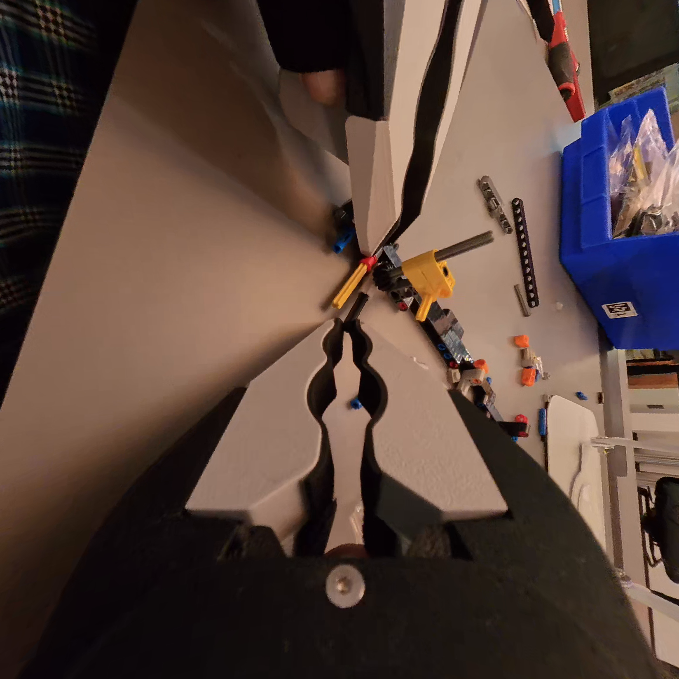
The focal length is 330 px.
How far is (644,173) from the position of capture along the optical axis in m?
0.385

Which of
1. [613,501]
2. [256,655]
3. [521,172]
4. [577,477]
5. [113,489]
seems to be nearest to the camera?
[256,655]

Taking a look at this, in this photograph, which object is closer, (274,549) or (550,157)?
(274,549)

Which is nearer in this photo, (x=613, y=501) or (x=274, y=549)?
(x=274, y=549)

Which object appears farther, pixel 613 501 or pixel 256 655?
pixel 613 501

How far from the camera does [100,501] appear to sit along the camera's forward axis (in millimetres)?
91

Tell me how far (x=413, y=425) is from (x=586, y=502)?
1.170ft

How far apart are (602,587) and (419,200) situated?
0.493ft

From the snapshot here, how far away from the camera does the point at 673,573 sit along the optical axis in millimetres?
1582

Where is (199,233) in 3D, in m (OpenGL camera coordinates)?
(-0.049, 0.036, -0.121)

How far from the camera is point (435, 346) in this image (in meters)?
0.204

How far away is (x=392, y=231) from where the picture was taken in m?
0.156

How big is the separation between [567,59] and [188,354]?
2.263ft

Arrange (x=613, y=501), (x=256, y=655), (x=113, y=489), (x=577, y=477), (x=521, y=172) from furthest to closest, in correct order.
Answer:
(x=613, y=501) → (x=521, y=172) → (x=577, y=477) → (x=113, y=489) → (x=256, y=655)

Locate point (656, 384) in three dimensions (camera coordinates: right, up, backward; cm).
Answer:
(204.7, -30.2, -207.1)

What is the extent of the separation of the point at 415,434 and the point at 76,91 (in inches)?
6.39

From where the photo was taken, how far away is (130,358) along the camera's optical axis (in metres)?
0.101

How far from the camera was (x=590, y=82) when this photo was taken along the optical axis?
74.5 centimetres

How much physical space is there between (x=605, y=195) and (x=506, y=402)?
27.9 centimetres

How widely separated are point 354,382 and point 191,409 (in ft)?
0.241

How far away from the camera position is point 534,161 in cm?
37.6

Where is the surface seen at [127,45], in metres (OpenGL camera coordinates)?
(-0.068, 0.095, -0.116)

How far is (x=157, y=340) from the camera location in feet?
0.350
